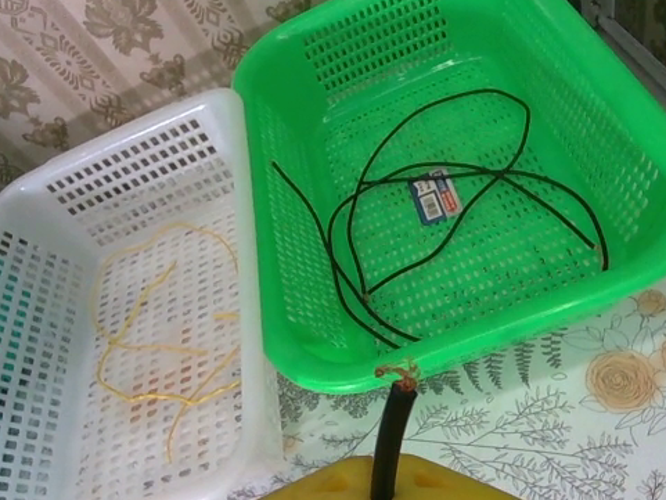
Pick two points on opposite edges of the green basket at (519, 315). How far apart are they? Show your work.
Physical size ≈ 25.5 cm
Opposite edges: (257, 230), (640, 85)
Apparent size = √((640 - 257)² + (230 - 85)²) = 410 px
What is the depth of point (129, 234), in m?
0.547
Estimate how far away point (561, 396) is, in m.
0.339
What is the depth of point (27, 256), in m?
0.489
